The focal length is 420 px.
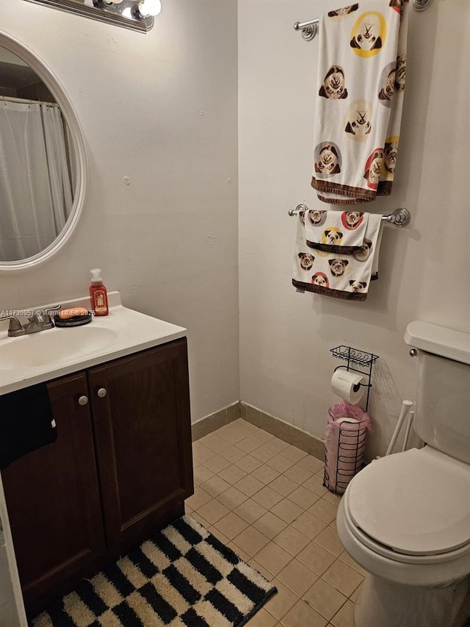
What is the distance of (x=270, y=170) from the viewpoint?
6.77 feet

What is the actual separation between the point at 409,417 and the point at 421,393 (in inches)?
9.6

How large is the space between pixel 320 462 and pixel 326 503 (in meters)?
0.29

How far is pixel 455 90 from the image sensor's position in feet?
4.68

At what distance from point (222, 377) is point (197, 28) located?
172cm

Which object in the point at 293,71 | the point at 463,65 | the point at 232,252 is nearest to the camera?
the point at 463,65

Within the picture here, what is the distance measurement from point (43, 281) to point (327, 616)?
1.53 meters

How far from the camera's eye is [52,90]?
151 centimetres

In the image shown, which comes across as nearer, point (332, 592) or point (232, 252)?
point (332, 592)

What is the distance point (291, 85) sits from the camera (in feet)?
6.23

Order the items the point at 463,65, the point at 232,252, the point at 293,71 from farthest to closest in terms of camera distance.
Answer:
the point at 232,252 > the point at 293,71 > the point at 463,65

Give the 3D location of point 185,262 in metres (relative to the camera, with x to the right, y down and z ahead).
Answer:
(-0.24, -0.25, 2.07)

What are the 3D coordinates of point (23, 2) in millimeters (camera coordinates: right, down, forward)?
(-694, -1018, 1385)

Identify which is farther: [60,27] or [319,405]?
[319,405]

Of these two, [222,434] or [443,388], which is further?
[222,434]

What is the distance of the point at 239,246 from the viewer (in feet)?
7.56

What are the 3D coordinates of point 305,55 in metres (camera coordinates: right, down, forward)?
(0.30, -1.11, 1.82)

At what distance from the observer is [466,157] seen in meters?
1.44

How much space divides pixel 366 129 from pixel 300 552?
1625 mm

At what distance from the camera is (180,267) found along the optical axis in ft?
6.72

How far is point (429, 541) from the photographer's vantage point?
1129mm

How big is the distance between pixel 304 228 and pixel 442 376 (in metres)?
0.84

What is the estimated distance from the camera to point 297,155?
6.40ft
